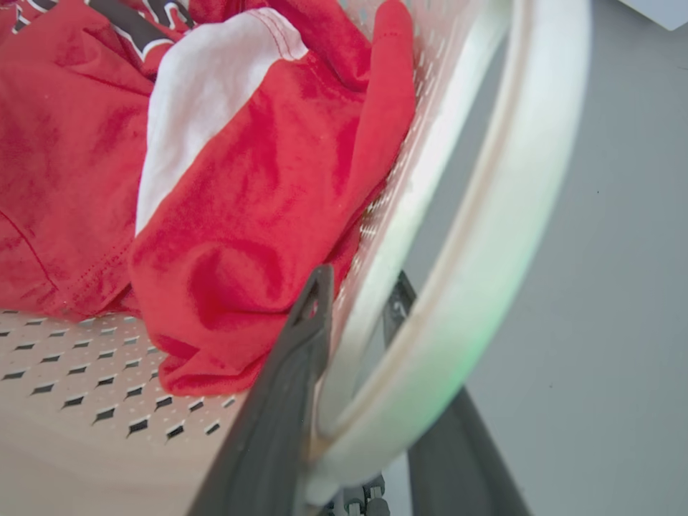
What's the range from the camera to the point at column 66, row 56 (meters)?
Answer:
0.165 m
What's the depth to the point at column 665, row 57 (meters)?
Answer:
0.430 m
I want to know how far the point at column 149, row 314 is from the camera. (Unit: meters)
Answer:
0.140 m
